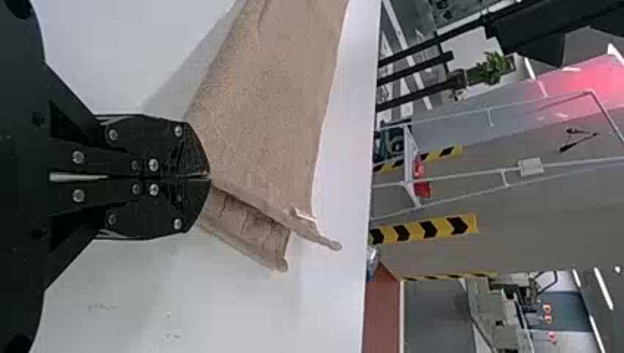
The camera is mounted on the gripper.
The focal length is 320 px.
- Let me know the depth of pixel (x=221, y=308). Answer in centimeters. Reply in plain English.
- From the lens, pixel (x=221, y=308) is about 23.8 centimeters away.
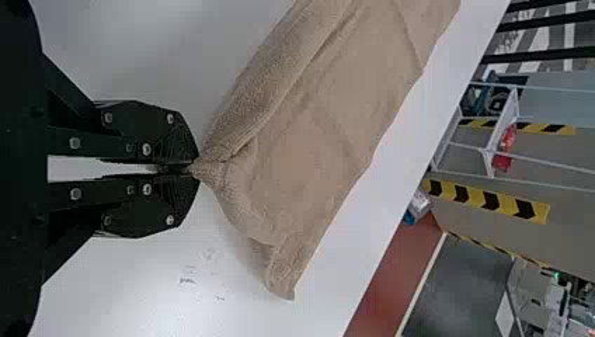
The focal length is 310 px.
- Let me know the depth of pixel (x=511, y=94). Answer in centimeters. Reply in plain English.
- From the lens, pixel (x=511, y=94) is about 195.8 centimeters away.
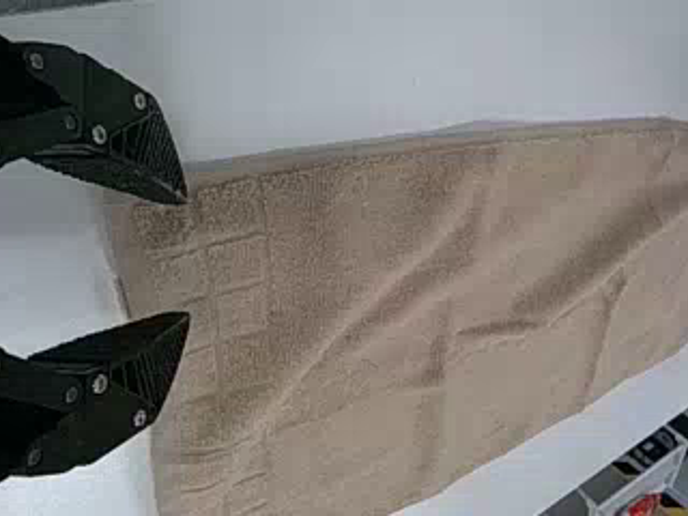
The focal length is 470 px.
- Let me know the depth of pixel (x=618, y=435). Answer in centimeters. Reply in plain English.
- From the lens, pixel (x=618, y=435) is about 59.0 centimeters away.
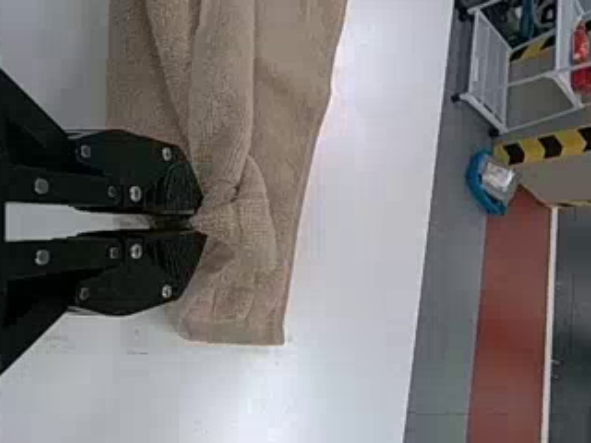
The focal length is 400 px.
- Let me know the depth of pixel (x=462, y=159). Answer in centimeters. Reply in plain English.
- From the lens, pixel (x=462, y=159) is about 193.4 centimeters away.
